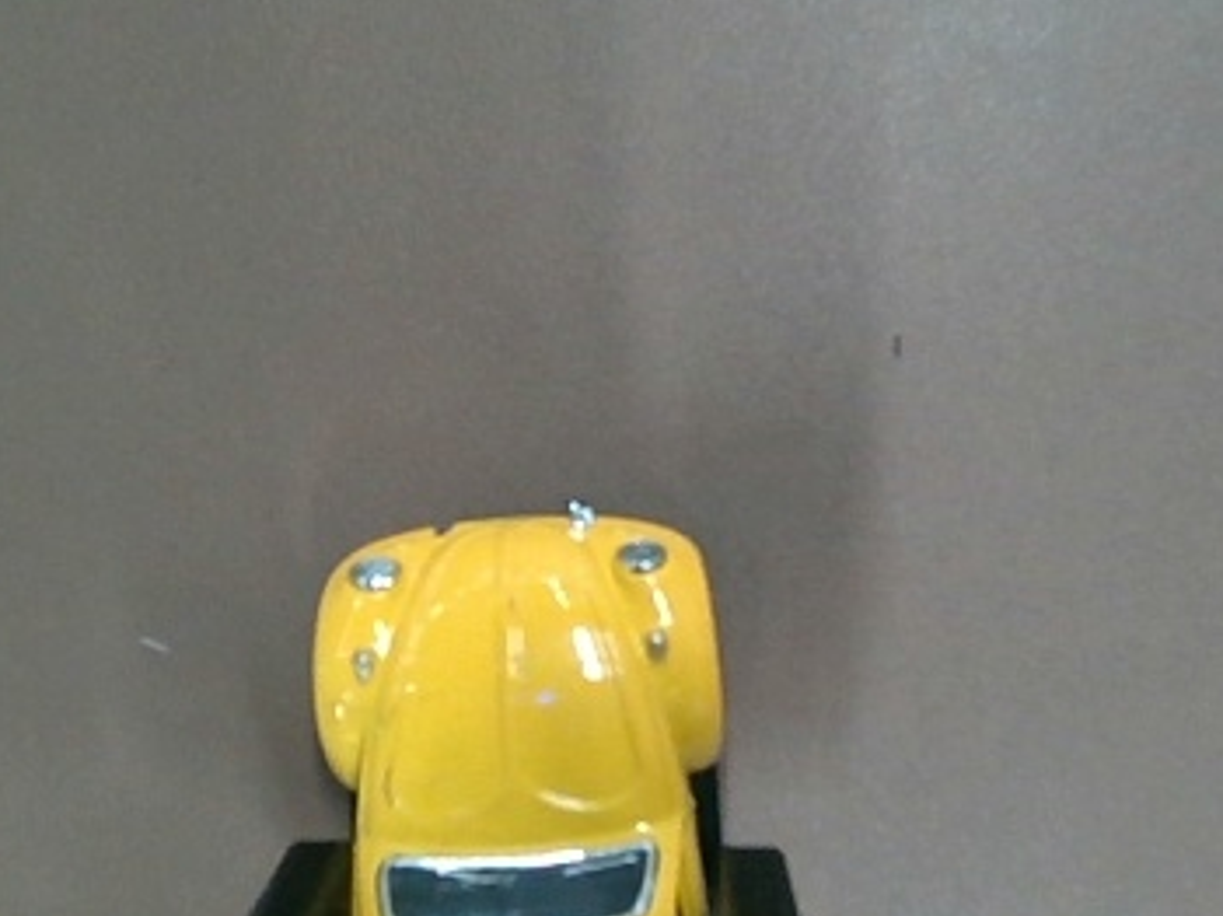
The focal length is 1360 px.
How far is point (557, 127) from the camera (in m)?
0.168
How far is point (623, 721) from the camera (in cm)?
14.0
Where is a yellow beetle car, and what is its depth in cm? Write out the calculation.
Position in the image: (522, 718)
Edges: (354, 908), (709, 875)
Size in the image = sqrt((709 - 354)^2 + (908 - 875)^2) = 357 px
Actual size ≈ 3.7 cm
Depth = focal length * actual size / size in the image = 1360 * 3.7 / 357 = 14.1 cm
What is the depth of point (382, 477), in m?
0.169
